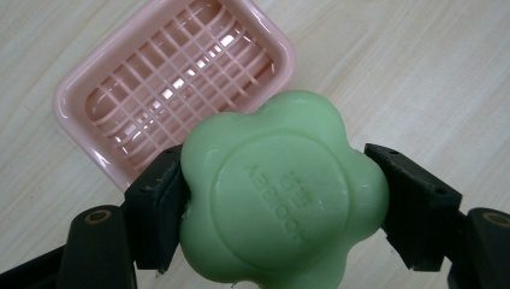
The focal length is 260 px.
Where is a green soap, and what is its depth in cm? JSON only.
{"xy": [289, 201], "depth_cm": 7.0}
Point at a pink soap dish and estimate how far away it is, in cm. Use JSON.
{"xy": [195, 60], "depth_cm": 16.2}
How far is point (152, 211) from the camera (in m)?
0.07
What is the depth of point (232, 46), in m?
0.16
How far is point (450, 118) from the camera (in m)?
0.18
